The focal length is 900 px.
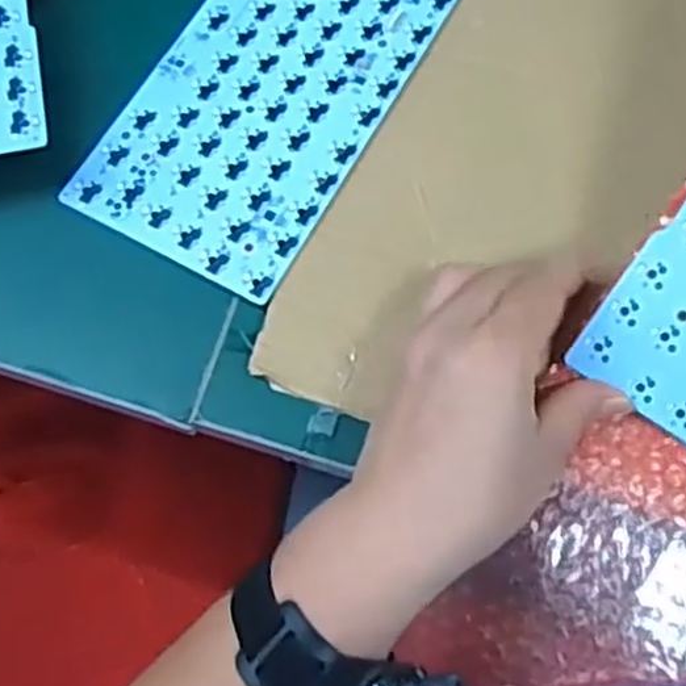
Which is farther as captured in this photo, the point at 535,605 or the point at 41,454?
the point at 41,454

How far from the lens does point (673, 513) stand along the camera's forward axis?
38.9 centimetres

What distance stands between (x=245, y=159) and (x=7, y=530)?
2.412 ft

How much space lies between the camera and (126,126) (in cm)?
45.0

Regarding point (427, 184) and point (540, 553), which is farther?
point (427, 184)

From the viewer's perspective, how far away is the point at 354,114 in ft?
1.458

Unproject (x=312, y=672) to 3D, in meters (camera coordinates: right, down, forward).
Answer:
(-0.012, 0.119, 0.335)

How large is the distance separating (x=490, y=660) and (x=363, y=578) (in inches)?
3.60

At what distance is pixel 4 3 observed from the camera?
0.429 m

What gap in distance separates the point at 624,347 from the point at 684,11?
0.657 ft

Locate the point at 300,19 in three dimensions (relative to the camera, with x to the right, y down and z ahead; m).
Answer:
(-0.023, -0.172, 0.468)

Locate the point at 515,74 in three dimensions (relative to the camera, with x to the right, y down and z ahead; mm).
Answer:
(89, -139, 463)

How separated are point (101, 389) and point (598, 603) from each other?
0.231 m

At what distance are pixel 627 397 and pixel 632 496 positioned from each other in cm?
4.1

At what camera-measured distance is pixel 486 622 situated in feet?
1.296

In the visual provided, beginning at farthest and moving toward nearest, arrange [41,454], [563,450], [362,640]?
1. [41,454]
2. [563,450]
3. [362,640]

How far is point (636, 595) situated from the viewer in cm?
38.3

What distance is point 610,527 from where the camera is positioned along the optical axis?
0.388 metres

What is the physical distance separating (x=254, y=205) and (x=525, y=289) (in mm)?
137

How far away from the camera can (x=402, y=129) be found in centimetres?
44.1

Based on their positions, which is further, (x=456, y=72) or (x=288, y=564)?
(x=456, y=72)

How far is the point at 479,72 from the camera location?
0.461 meters

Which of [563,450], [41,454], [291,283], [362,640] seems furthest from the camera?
[41,454]
